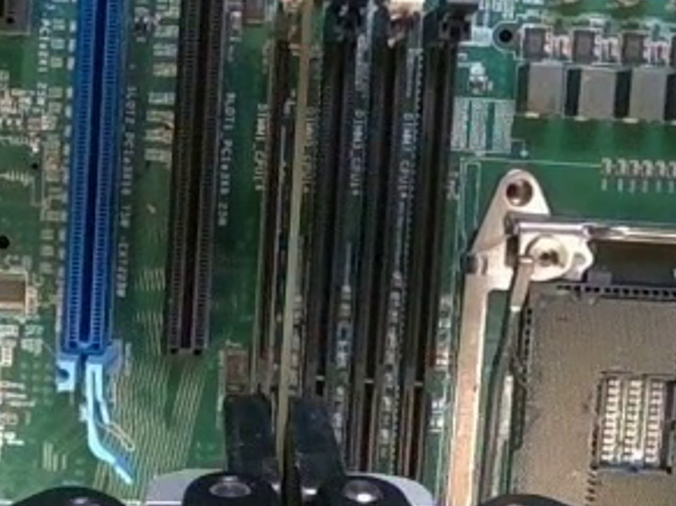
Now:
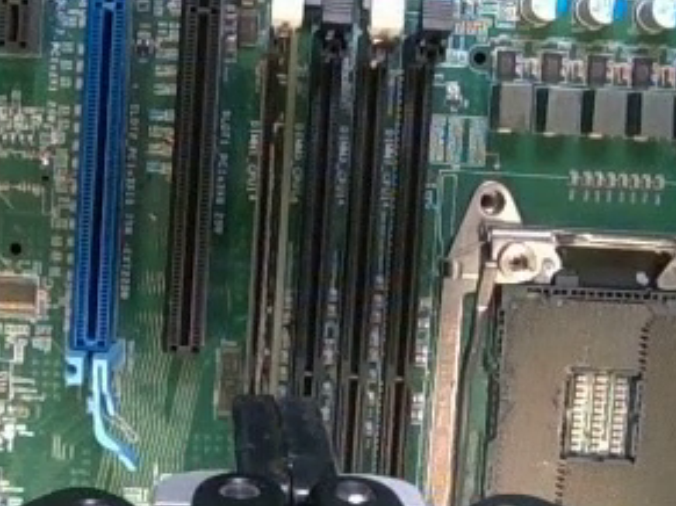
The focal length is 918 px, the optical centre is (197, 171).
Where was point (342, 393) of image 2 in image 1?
[357, 398]
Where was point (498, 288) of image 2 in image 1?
[527, 286]
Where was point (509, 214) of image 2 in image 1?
[537, 205]
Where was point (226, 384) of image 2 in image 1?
[230, 388]
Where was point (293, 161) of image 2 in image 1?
[304, 148]
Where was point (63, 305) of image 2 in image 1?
[55, 303]
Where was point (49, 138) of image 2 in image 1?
[39, 123]
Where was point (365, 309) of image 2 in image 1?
[382, 308]
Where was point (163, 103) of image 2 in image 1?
[163, 85]
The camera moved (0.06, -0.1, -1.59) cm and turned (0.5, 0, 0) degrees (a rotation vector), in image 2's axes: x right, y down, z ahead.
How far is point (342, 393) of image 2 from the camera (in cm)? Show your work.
In image 1: (357, 398)
Lens distortion: small
Corrected for the turn = (357, 398) rotated by (-0.5, 0, 0) degrees = (357, 407)
Disparity in x = 357 - 342 = 15 px
Pixels from centre = 357 - 197 = 160 px
Depth = (focal length * move right - pixels from centre * move ahead) / disparity = (918 * 0.06 - 160 * (-1.59)) / 15 = (55.08 - (-254.4)) / 15 = 309.48 / 15 = 20.6 cm
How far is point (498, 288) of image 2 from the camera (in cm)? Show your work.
In image 1: (527, 286)
Lens distortion: small
Corrected for the turn = (527, 286) rotated by (-0.5, 0, 0) degrees = (527, 294)
Disparity in x = 527 - 498 = 29 px
Pixels from centre = 527 - 197 = 330 px
Depth = (focal length * move right - pixels from centre * move ahead) / disparity = (918 * 0.06 - 330 * (-1.59)) / 29 = (55.08 - (-524.7)) / 29 = 579.78 / 29 = 20.0 cm
